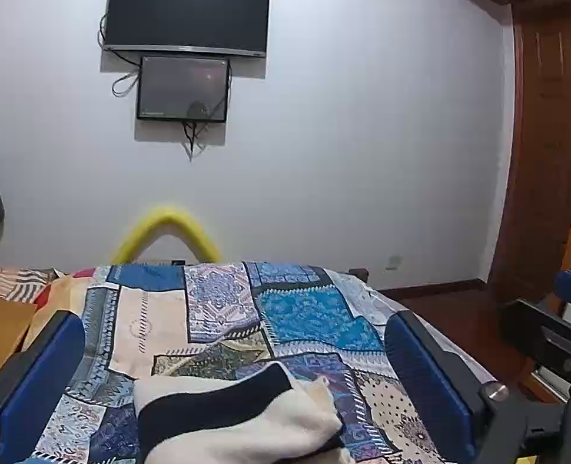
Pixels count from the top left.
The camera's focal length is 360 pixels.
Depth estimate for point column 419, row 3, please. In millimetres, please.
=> 1722 millimetres
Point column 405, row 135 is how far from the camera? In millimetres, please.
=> 1916 millimetres
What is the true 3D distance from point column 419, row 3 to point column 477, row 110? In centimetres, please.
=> 77.2 centimetres
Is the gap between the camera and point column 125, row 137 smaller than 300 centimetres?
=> Yes
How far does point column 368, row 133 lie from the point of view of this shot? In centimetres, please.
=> 184.4 centimetres
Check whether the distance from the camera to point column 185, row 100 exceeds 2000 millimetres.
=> No
